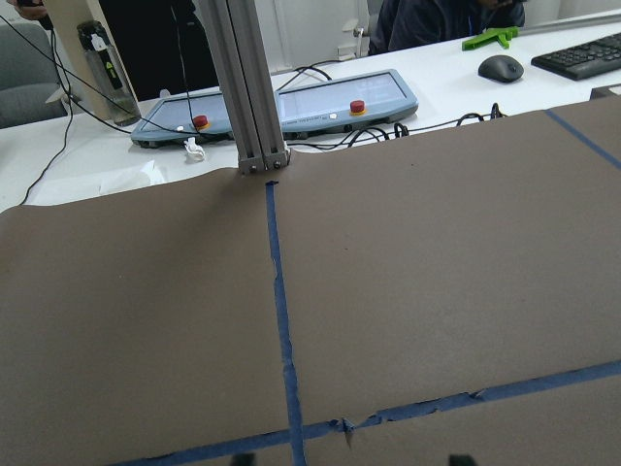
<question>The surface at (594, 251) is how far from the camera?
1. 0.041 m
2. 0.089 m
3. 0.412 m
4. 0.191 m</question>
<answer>3</answer>
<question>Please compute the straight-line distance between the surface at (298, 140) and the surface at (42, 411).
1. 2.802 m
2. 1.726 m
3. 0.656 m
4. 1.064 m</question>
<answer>3</answer>
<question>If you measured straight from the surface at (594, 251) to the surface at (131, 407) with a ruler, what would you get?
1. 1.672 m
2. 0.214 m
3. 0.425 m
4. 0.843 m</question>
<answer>3</answer>
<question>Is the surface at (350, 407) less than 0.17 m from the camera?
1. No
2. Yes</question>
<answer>1</answer>
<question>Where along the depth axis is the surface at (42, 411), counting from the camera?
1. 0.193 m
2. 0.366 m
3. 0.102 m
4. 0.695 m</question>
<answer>2</answer>
